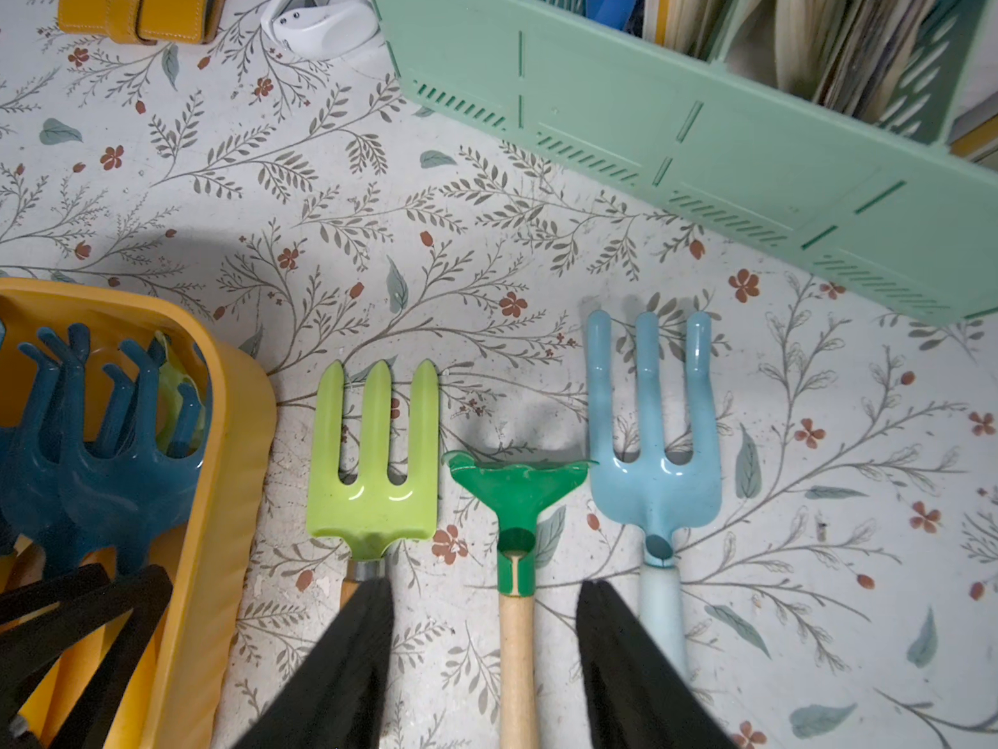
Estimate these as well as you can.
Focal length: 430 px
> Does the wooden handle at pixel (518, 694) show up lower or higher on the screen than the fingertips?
The wooden handle at pixel (518, 694) is lower in the picture.
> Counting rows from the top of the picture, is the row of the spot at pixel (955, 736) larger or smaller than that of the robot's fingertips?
The row number is larger for the spot at pixel (955, 736).
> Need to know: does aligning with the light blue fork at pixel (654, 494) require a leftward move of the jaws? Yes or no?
No.
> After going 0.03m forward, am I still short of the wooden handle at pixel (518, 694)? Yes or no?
Yes.
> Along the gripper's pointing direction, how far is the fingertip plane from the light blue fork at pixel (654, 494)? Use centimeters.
Approximately 10.7cm.
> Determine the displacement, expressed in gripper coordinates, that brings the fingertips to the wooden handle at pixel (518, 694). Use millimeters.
In the end effector's frame, the offset from the fingertips to the wooden handle at pixel (518, 694) is 12mm to the right, 131mm down and 51mm forward.
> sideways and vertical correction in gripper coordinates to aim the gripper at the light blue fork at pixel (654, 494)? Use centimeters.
The gripper should go 8.4cm to the right and 7.0cm down.
